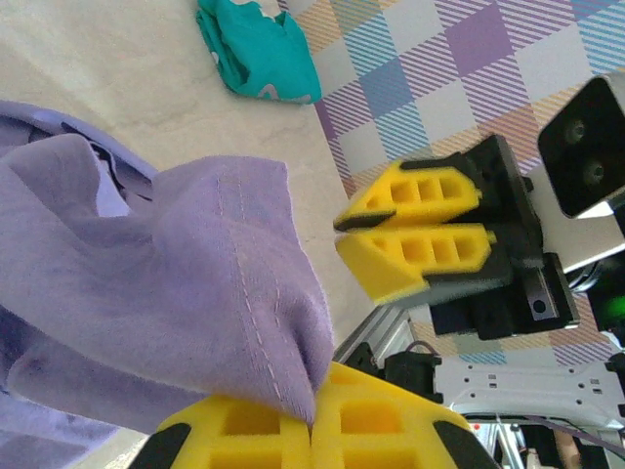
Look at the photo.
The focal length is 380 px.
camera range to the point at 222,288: 0.074 m.
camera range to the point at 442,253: 0.162 m.
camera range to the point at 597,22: 0.567 m.
